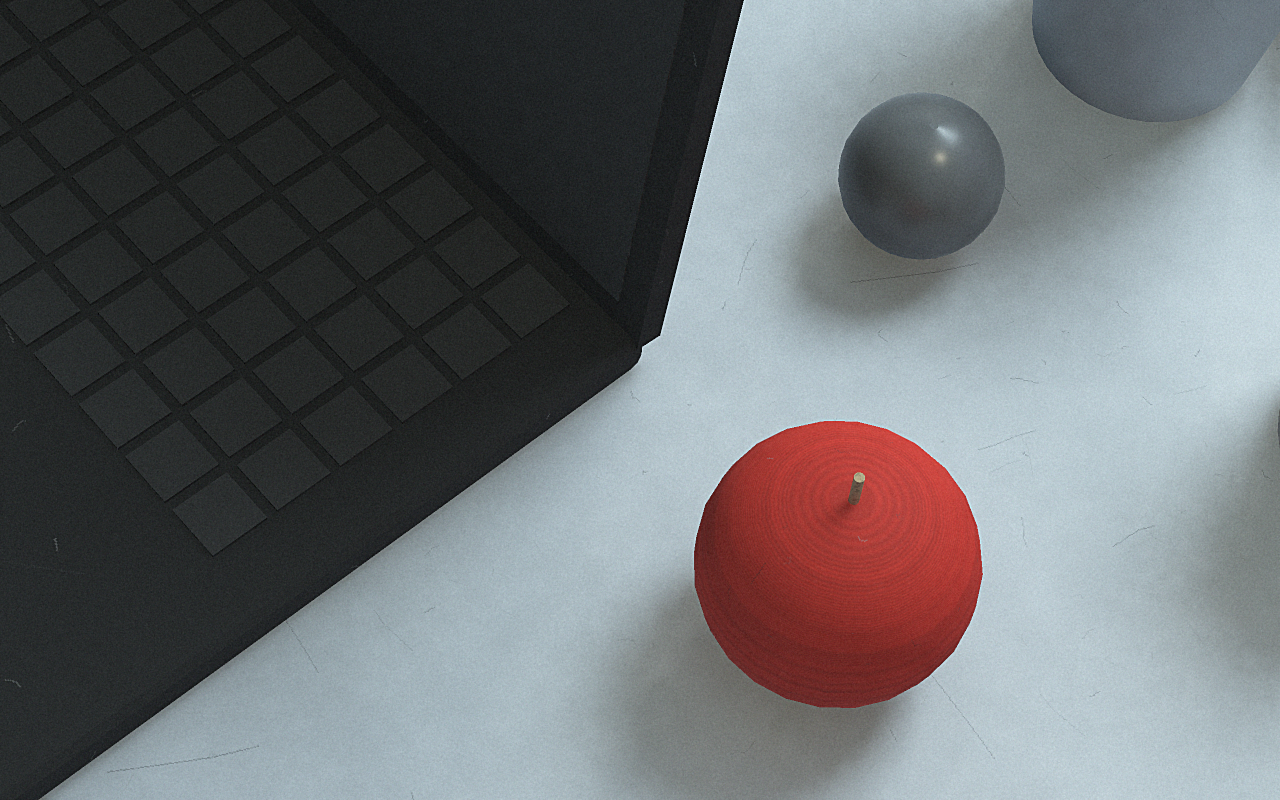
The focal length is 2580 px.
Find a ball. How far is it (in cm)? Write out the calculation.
Location: (921, 175)
Endpoints: (897, 255), (946, 96)
Size in the image = sqrt((946 - 897)^2 + (255 - 96)^2) = 166 px
Physical size ≈ 4.2 cm
Distance from the camera = focal length * physical size / size in the image = 2580 * 4.2 / 166 = 65.3 cm
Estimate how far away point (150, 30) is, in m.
0.69
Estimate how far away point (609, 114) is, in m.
0.60
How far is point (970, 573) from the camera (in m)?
0.58
